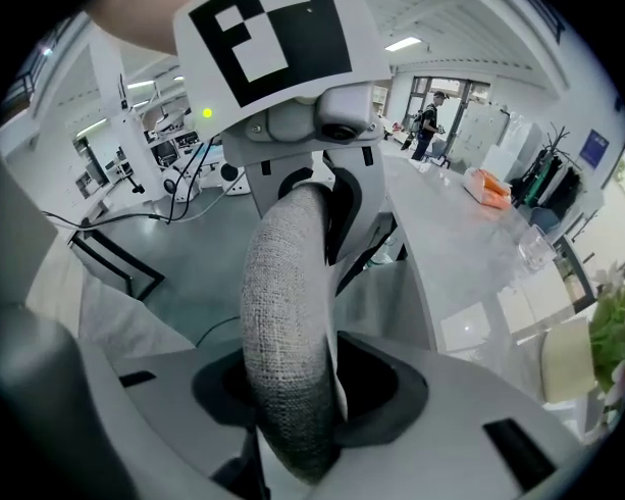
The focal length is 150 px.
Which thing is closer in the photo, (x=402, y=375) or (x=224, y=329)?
(x=402, y=375)

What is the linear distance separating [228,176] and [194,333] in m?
1.37

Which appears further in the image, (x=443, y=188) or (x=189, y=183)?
(x=189, y=183)

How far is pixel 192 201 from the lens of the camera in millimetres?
1461

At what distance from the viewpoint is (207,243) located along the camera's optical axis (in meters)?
1.13

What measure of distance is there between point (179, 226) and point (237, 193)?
0.67 m

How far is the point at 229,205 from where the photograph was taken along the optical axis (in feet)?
4.58

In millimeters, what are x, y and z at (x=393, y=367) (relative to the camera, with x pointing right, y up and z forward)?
(62, -90, 92)

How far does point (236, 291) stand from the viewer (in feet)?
3.02

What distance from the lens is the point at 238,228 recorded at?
4.049ft

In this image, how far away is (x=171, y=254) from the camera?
1045 mm

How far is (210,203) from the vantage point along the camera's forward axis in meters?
1.42

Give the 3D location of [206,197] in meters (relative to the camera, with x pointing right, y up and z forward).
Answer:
(-1.184, 0.600, 1.489)

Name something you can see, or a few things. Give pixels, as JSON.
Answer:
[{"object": "table", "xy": [450, 248]}]

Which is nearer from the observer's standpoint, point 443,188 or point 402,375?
point 402,375

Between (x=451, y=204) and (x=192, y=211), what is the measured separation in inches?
75.72

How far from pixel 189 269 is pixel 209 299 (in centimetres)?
33.2

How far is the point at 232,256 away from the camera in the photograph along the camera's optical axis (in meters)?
1.07
